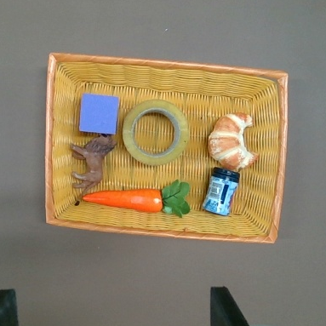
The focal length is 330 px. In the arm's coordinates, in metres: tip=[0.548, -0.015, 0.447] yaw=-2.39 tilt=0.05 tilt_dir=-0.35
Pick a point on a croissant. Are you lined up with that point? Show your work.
Croissant: at (230, 142)
Spot straight below the gripper: (133, 190)
Gap right in the picture ≈ 0.164 m
Gap up in the picture ≈ 0.082 m
Picture right, in the arm's axes = (cos(yaw), sin(yaw)) = (cos(-2.39), sin(-2.39)) = (-0.731, -0.683)
Picture up, in the arm's axes = (-sin(yaw), cos(yaw)) = (0.683, -0.731)
Move = gap right × picture right + gap up × picture up = 0.164 × (-0.731, -0.683) + 0.082 × (0.683, -0.731) = (-0.064, -0.172) m
Target = tip + move = (0.548, -0.015) + (-0.064, -0.172) = (0.484, -0.187) m
Distance to move = √((-0.064)² + (-0.172)²) = 0.184 m
Lined up (within 0.02 m)? 0.184 ≥ 0.02, so no
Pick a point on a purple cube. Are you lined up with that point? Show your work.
Purple cube: at (99, 114)
Spot straight below the gripper: (133, 190)
Gap right in the picture ≈ -0.053 m
Gap up in the picture ≈ 0.130 m
Picture right, in the arm's axes = (cos(yaw), sin(yaw)) = (cos(-2.39), sin(-2.39)) = (-0.731, -0.683)
Picture up, in the arm's axes = (-sin(yaw), cos(yaw)) = (0.683, -0.731)
Move = gap right × picture right + gap up × picture up = -0.053 × (-0.731, -0.683) + 0.130 × (0.683, -0.731) = (0.128, -0.059) m
Target = tip + move = (0.548, -0.015) + (0.128, -0.059) = (0.676, -0.074) m
Distance to move = √(0.128² + (-0.059)²) = 0.141 m
Lined up (within 0.02 m)? 0.141 ≥ 0.02, so no
